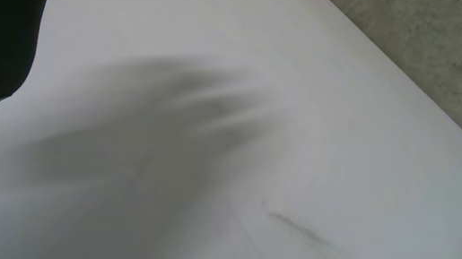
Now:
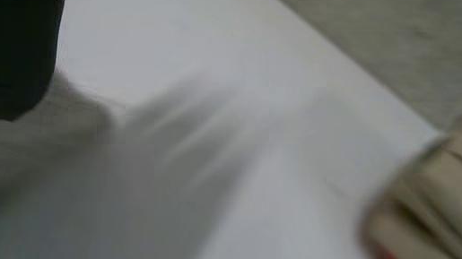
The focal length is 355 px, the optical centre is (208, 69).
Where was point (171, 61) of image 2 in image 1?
[346, 168]
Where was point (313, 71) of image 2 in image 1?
out of view
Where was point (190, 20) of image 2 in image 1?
[351, 110]
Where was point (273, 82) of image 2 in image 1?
[446, 205]
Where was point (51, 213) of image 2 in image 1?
out of view
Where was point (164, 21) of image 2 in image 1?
[328, 110]
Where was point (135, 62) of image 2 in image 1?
[314, 168]
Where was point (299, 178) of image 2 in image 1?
out of view
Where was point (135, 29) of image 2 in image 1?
[306, 120]
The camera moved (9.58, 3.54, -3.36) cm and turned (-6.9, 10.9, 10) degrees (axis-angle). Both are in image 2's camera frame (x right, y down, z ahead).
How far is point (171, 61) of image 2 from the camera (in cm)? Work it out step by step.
In image 1: (346, 168)
Lens distortion: small
With the camera's turn undone = (346, 168) rotated by (6.9, -10.9, -10) degrees = (281, 101)
Shift in x = 281 - 171 = 110 px
Pixels from centre = 281 - 208 = 73 px
Depth = (focal length · move right - pixels from centre · move ahead) / shift = (355 · 9.58 - 73 · (-3.36)) / 110 = (3400.9 - (-245.28)) / 110 = 3646.18 / 110 = 33.1 cm
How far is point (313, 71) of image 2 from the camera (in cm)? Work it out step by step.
In image 1: out of view, so can't triangulate
Depth ≈ 49.9 cm
